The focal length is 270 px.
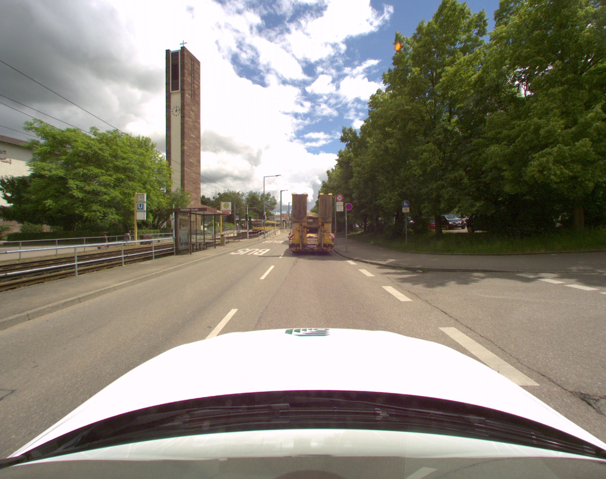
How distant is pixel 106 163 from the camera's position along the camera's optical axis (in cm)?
2292

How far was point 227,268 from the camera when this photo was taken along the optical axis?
402 inches

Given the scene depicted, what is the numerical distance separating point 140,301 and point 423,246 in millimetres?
15237

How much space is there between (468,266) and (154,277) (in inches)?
396

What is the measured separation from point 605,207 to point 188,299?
51.3ft

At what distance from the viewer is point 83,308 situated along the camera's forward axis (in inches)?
210

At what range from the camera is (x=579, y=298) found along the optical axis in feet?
17.0

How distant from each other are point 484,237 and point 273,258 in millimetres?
11511

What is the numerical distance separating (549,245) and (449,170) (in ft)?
16.9

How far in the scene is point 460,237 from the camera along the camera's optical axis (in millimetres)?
16478

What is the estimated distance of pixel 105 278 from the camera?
7.64m

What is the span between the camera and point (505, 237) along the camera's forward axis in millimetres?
12912

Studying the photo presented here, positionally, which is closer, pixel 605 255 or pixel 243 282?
pixel 243 282

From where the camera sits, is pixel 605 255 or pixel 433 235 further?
pixel 433 235

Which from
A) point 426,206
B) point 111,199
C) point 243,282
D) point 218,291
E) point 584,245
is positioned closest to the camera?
point 218,291

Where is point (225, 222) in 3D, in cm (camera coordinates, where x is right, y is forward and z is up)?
(-2048, 7162, 450)

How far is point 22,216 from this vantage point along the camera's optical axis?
848 inches

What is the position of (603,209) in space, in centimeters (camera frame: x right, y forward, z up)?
(1384, 1244, 138)

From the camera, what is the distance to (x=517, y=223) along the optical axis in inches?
530

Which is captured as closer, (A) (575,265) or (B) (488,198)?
(A) (575,265)

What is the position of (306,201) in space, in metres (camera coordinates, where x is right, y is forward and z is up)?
(0.19, 14.25, 2.01)

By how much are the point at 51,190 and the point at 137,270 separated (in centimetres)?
1960

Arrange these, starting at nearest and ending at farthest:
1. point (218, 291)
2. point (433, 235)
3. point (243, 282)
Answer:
point (218, 291) → point (243, 282) → point (433, 235)
